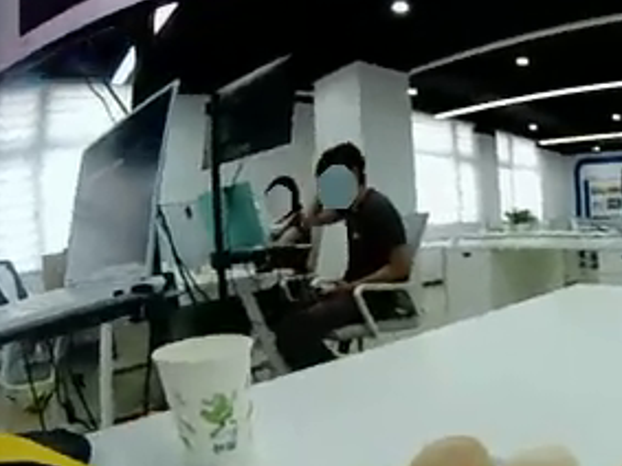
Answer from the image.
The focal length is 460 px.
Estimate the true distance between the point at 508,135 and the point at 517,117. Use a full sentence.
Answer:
From the point at 508,135 to the point at 517,117 it is 0.36m.
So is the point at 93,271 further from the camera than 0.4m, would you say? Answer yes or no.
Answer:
yes
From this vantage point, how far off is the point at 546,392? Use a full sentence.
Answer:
The camera is separated from the point at 546,392 by 0.35m.
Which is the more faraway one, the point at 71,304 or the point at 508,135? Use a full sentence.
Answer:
Given the point at 71,304 and the point at 508,135, the farther one from the lens is the point at 508,135.
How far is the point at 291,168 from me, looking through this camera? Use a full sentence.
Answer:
The point at 291,168 is at a depth of 5.46m.
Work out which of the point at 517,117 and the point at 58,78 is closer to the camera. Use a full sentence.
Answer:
Of the point at 517,117 and the point at 58,78, the camera is closer to the point at 58,78.
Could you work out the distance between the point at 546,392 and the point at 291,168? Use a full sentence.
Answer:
A string stretched from the point at 546,392 to the point at 291,168 would measure 5.21m.
